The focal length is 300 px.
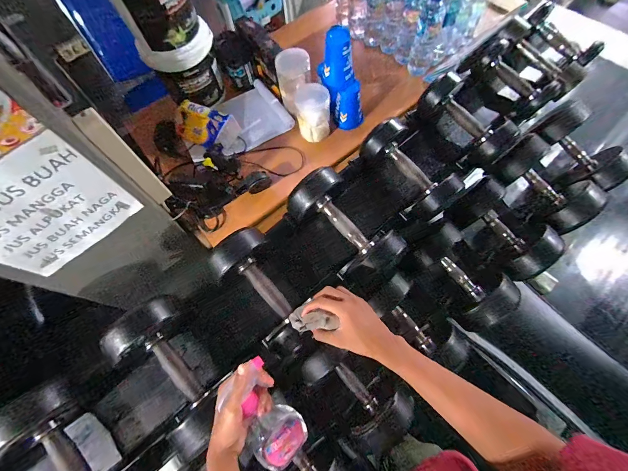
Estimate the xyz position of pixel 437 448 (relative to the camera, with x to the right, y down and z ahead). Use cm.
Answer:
(27.1, 46.7, 66.6)

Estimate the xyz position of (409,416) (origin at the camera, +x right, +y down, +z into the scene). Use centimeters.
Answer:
(22.0, 42.0, 70.1)

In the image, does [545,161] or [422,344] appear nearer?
[422,344]

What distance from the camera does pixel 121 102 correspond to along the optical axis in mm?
1468

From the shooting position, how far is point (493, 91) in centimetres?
81.3

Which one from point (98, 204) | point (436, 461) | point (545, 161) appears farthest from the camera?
point (545, 161)

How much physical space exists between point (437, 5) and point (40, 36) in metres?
1.482

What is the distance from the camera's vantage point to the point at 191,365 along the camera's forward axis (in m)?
0.590

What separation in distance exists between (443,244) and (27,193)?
0.892 meters

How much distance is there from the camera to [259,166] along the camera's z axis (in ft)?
2.709

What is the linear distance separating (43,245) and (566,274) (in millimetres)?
1922

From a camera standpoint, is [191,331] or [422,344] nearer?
[191,331]

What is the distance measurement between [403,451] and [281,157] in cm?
77.3

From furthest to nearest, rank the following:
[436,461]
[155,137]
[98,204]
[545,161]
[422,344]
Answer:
[545,161] > [155,137] > [422,344] > [436,461] > [98,204]

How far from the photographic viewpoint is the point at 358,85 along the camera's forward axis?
77.8 cm

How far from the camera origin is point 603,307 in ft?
4.572

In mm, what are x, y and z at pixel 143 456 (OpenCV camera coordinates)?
(-313, 404, 551)

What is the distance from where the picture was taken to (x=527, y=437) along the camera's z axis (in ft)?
1.203

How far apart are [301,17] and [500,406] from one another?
1957 mm

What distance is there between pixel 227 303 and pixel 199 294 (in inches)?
2.56

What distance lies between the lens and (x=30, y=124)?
14.93 inches

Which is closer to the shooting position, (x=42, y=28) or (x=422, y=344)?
(x=422, y=344)

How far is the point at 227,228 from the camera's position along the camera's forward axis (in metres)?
0.759
